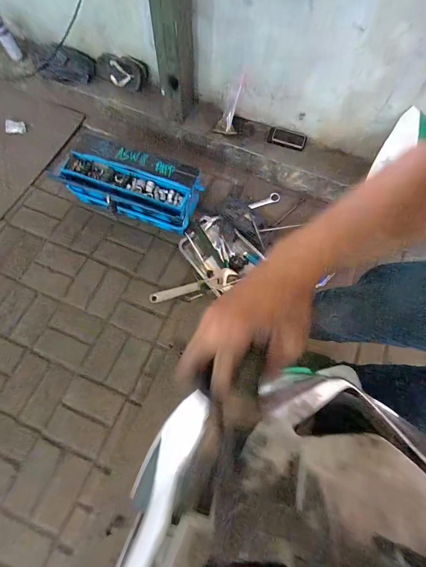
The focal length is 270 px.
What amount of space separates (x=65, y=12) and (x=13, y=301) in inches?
54.57

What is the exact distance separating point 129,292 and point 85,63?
1.213 meters

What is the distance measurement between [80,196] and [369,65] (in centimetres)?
123.1

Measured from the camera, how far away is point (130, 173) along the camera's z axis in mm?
1090

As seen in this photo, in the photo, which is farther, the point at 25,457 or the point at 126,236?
the point at 126,236

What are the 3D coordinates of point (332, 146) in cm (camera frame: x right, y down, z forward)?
(55.5, -63.7, 123.4)

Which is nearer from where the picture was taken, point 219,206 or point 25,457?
point 25,457

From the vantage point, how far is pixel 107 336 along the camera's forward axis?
1.048m

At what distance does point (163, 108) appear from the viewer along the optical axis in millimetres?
1389

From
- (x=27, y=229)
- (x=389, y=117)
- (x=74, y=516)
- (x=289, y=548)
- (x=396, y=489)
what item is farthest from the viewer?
(x=27, y=229)

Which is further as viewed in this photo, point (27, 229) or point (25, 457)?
point (27, 229)

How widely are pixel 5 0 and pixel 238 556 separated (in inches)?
83.98

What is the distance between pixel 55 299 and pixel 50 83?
1.169m

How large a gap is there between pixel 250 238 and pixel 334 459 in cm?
99.8

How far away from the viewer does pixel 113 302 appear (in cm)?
109.8

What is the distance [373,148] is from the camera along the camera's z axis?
3.797 ft

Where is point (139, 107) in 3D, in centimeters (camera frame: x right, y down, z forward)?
(-37.5, -89.1, 135.1)

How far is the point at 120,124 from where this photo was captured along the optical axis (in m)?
1.404

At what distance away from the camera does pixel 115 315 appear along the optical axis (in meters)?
1.079

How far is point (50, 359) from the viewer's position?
102.3 cm

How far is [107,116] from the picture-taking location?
54.08 inches

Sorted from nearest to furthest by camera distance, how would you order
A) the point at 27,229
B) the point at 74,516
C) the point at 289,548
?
1. the point at 289,548
2. the point at 74,516
3. the point at 27,229

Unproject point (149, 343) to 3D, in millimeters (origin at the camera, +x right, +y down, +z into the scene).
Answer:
(-250, 238, 1046)
